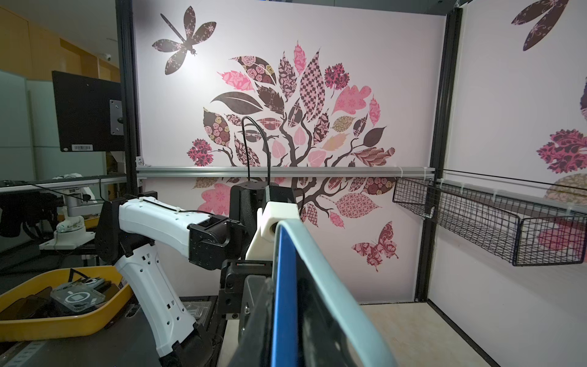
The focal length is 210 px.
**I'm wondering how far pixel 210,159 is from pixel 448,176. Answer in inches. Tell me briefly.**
The distance of pixel 448,176 from pixel 210,159 is about 31.9 inches.

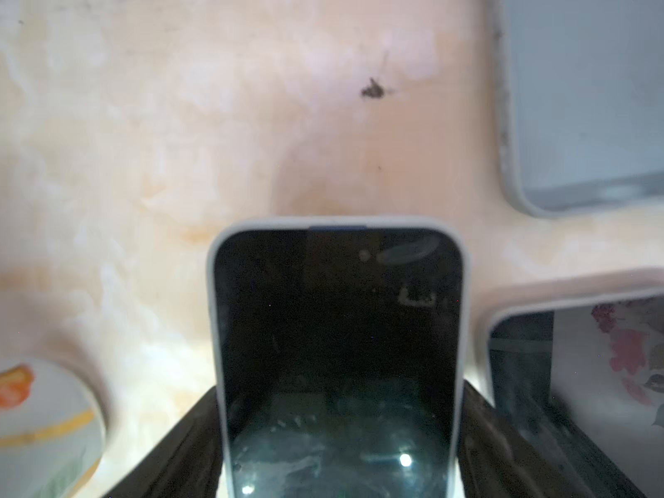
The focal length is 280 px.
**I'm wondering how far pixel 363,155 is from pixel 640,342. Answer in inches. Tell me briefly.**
The distance of pixel 640,342 from pixel 363,155 is about 4.5 inches.

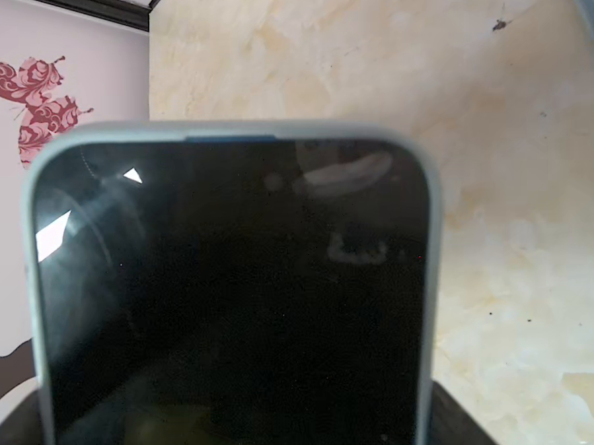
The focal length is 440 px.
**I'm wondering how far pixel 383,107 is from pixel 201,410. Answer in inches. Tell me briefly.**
The distance of pixel 201,410 from pixel 383,107 is about 11.6 inches.

